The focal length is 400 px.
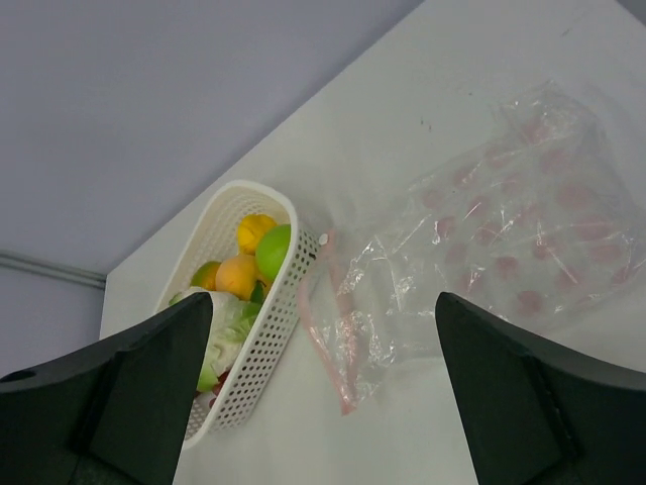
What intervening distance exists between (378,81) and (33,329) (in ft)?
2.949

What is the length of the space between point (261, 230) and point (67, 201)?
0.506 m

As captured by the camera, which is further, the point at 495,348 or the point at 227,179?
the point at 227,179

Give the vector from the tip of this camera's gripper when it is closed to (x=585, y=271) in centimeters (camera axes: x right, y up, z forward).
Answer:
(22.6, -0.2, 19.0)

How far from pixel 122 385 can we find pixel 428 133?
474mm

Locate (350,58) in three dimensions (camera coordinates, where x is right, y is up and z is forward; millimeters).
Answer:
(40, 320, 667)

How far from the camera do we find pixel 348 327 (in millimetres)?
474

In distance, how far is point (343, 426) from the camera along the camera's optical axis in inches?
17.40

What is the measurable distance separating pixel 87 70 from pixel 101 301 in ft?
2.101

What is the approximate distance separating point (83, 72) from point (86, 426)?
0.676 m

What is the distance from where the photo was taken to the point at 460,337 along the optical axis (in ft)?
0.401

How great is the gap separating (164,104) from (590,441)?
73.4 cm

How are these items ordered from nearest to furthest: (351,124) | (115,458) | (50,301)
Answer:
(115,458) → (351,124) → (50,301)

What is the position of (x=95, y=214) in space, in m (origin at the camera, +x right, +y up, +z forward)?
(-0.506, 0.070, 0.856)

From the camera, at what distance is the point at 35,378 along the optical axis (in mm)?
68

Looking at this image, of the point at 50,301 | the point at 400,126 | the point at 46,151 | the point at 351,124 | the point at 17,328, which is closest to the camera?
the point at 400,126

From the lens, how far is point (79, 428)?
0.228 feet

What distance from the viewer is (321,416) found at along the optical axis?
0.465 metres

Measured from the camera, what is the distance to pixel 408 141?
0.509 meters

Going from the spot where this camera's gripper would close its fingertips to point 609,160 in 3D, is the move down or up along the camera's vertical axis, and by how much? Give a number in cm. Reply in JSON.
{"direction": "up", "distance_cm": 9.8}

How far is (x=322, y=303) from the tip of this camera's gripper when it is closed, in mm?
371

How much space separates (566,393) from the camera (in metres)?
0.068

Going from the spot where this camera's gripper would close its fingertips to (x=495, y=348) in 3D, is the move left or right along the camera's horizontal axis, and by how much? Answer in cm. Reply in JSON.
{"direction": "right", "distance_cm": 4.3}

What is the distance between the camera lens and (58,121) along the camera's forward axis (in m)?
0.647

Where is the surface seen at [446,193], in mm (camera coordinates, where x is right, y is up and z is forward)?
(136, 61, 451)

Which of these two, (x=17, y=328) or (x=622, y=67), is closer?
(x=622, y=67)

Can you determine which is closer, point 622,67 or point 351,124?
point 622,67
